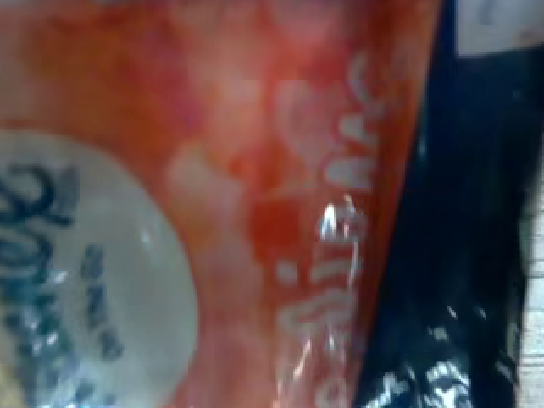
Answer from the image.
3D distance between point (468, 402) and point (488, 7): 4 cm
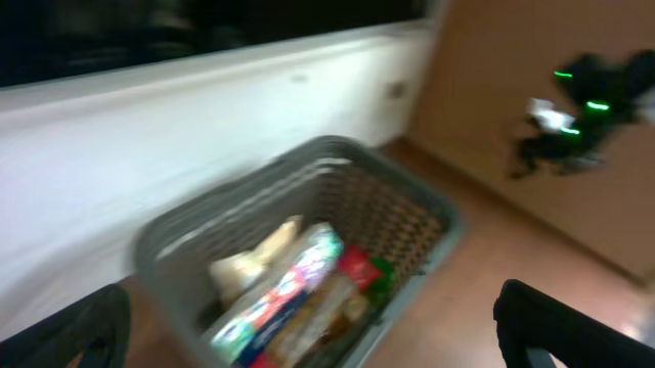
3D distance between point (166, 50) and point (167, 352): 50 cm
